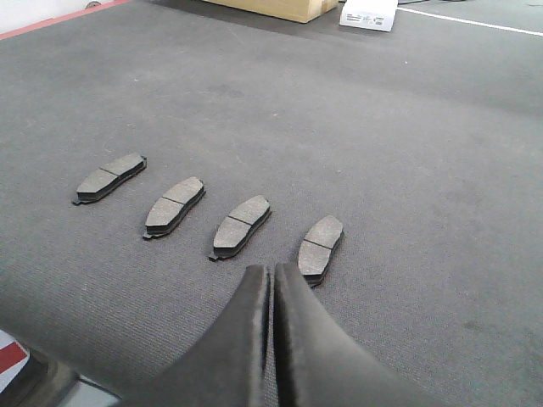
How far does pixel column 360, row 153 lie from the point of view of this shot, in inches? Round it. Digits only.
25
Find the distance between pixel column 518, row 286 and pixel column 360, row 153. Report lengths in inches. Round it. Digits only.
11
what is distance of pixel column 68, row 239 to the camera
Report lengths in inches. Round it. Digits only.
18
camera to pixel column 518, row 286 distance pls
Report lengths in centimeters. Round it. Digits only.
44
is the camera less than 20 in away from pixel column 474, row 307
Yes
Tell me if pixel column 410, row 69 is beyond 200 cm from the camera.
No
